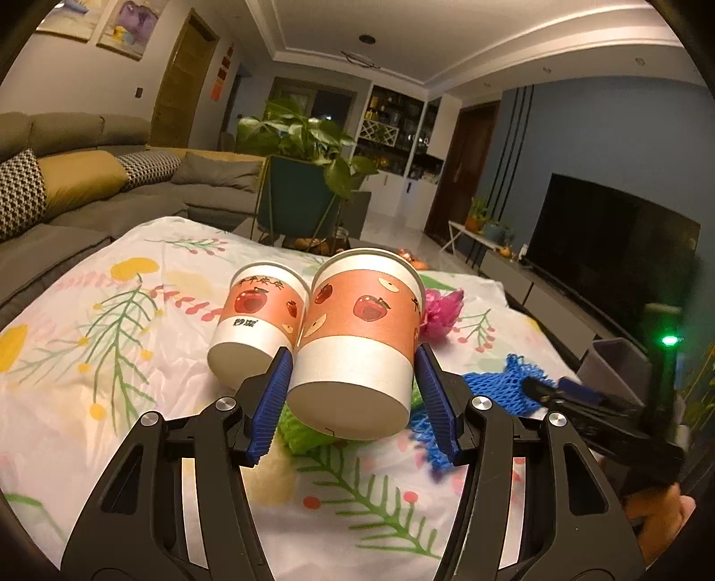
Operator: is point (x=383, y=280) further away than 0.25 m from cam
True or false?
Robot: False
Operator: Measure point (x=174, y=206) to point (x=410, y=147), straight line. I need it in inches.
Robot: Approximately 168.3 in
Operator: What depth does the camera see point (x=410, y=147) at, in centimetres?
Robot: Approximately 433.9 cm
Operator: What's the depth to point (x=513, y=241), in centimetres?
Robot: Approximately 235.2 cm
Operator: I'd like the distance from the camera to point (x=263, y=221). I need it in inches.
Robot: Approximately 20.4 in
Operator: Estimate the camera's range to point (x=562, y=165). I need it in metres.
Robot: Approximately 1.706 m
